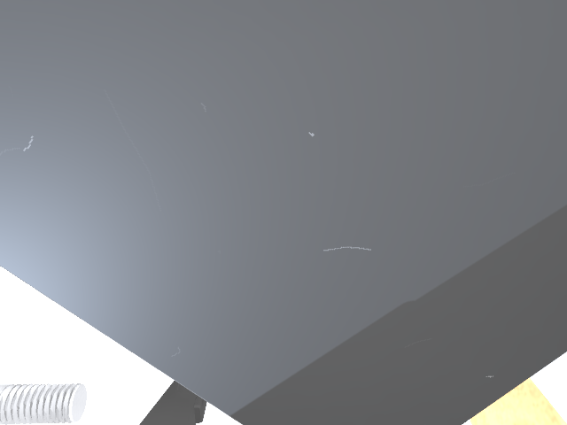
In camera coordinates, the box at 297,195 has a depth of 42 mm.
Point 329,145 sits 41 mm from the camera.
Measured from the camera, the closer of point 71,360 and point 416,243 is point 416,243.
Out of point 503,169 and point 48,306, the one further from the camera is point 48,306.
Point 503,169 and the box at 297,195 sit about 21 mm from each other.
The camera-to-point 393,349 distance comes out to 50 mm.
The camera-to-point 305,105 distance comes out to 39 mm.
